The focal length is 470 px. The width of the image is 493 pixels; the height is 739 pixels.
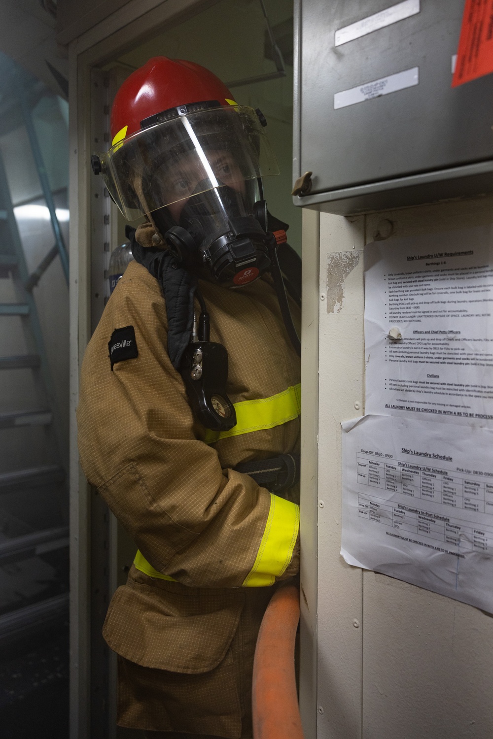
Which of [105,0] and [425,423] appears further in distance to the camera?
[105,0]

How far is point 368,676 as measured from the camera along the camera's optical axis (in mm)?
853

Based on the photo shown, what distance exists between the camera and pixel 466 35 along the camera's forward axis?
55 centimetres

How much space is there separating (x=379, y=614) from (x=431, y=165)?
0.74 metres

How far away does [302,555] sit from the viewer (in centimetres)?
100

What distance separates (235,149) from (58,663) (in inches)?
94.2

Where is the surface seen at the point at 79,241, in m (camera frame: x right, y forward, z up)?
(-0.60, 1.68, 0.46)

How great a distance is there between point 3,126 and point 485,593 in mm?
2735

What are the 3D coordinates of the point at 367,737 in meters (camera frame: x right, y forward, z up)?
(0.22, 0.86, -0.67)

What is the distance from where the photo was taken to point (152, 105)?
1174 millimetres

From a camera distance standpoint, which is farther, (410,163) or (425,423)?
(425,423)

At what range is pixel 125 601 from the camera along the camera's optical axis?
1.16m

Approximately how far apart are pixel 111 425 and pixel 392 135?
0.74 metres

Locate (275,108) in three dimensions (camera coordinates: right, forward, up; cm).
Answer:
(14, 217, 121)

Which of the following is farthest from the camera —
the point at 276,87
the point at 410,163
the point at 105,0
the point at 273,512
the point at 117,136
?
the point at 276,87

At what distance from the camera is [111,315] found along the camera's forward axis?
1112 millimetres

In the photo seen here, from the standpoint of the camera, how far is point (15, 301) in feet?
7.57

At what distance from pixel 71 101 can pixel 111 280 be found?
663 millimetres

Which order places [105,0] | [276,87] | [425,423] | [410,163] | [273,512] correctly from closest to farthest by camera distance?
1. [410,163]
2. [425,423]
3. [273,512]
4. [105,0]
5. [276,87]

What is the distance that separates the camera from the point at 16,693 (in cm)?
209

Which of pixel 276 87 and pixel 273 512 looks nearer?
pixel 273 512

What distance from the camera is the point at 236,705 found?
3.62 ft

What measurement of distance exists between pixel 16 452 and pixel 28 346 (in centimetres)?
52
